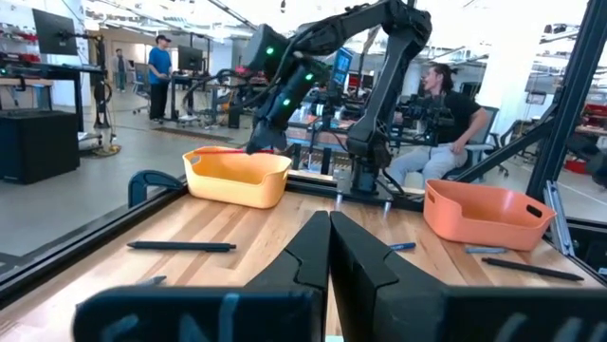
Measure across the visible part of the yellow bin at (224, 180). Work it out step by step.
Actual size ~ 20.0 cm
Edges: (185, 167), (285, 184)
Size in pixels = sqrt((285 - 185)**2 + (184 - 167)**2) = 101 px
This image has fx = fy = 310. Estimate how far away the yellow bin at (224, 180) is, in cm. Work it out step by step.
Distance from the camera = focal length * actual size / size in pixels = 310 * 20.0 / 101 = 61.4 cm
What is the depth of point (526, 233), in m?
0.525
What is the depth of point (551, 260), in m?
0.526
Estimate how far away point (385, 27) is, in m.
0.573
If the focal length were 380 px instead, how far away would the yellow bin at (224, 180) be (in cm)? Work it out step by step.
Distance from the camera = focal length * actual size / size in pixels = 380 * 20.0 / 101 = 75.2 cm
